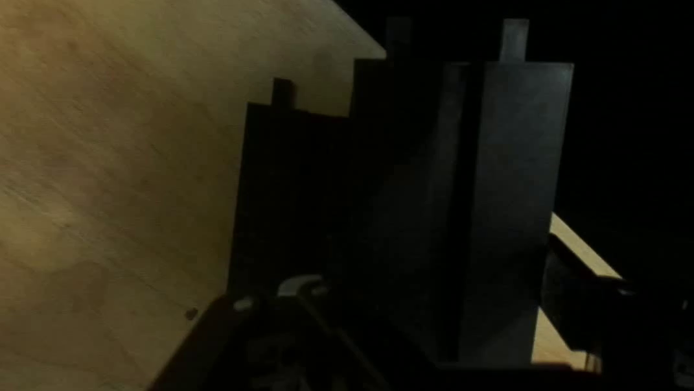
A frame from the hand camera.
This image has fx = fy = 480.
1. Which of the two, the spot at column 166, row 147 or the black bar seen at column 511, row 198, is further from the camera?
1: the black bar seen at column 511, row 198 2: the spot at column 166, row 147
2: the spot at column 166, row 147
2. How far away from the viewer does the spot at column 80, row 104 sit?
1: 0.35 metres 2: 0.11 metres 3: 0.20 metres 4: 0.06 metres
3: 0.20 metres
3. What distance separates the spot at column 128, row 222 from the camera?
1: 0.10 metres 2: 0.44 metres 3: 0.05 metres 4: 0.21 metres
4: 0.21 metres
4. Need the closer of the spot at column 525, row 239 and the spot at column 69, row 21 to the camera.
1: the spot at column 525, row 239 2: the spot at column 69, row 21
1: the spot at column 525, row 239
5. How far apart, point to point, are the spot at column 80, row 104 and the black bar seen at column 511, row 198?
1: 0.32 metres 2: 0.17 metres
2: 0.17 metres
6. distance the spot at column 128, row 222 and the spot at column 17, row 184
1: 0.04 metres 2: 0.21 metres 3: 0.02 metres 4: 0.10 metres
1: 0.04 metres
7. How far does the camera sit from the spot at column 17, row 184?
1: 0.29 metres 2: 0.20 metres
2: 0.20 metres
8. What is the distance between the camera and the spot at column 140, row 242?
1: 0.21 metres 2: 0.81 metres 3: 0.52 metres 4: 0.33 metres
1: 0.21 metres
